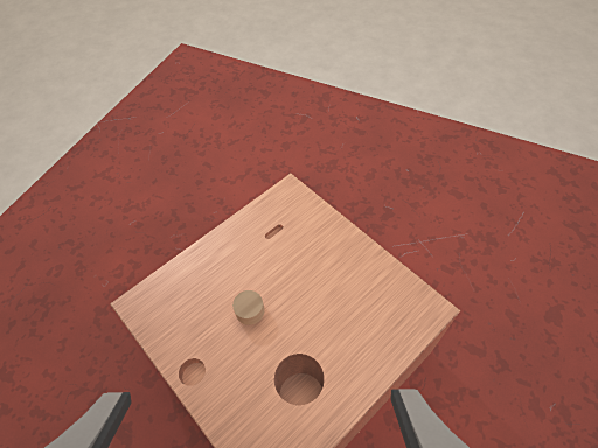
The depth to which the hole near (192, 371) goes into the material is 0.7 cm.
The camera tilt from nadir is 34°.
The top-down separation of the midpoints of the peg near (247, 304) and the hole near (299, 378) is 4.2 cm.
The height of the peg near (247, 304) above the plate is 0.9 cm.
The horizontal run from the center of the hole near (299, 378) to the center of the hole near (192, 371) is 5.1 cm.
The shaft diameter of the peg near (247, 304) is 1.5 cm.
